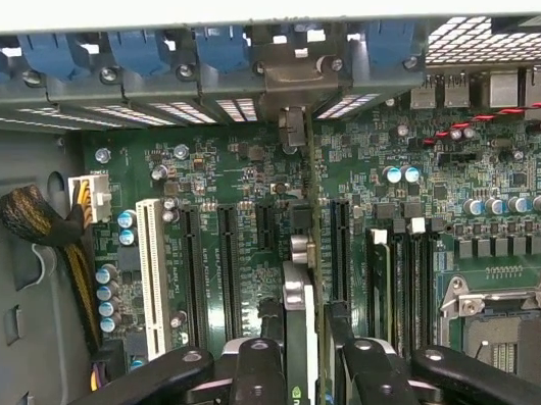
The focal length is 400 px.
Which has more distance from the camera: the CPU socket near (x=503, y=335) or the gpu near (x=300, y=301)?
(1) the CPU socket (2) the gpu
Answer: (1)
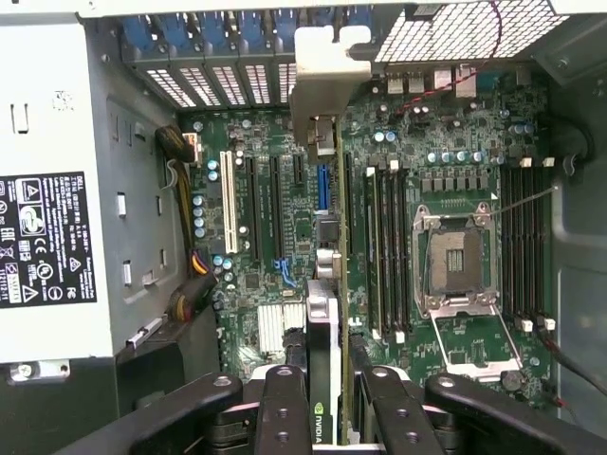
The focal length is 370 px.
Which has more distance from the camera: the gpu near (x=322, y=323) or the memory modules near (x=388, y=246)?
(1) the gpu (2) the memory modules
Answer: (2)
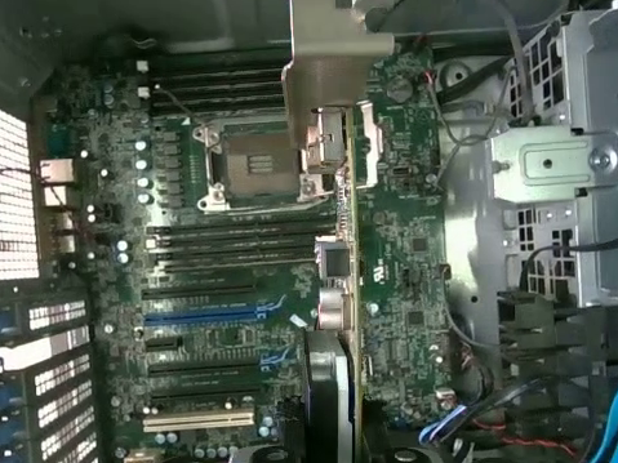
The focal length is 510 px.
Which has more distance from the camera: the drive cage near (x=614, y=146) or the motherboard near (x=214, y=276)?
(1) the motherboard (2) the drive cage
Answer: (1)
